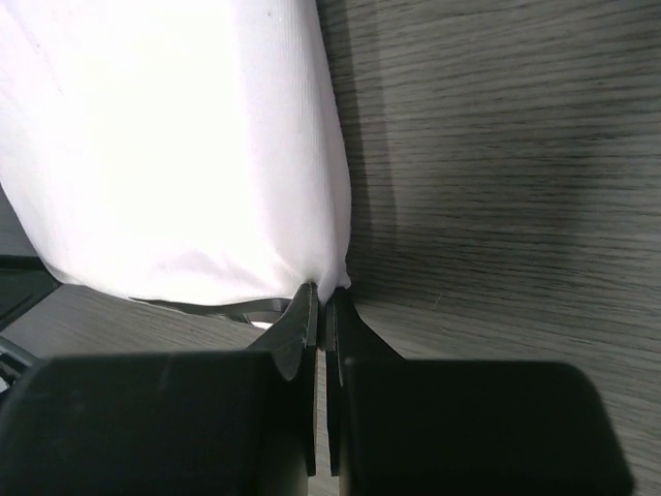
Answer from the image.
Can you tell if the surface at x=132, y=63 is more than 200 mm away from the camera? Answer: no
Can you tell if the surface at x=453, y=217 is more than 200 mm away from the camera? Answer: no
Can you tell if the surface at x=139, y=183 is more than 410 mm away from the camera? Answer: no
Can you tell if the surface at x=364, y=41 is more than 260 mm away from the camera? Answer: no
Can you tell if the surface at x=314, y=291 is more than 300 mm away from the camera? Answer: no
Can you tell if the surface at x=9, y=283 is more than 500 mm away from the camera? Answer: no
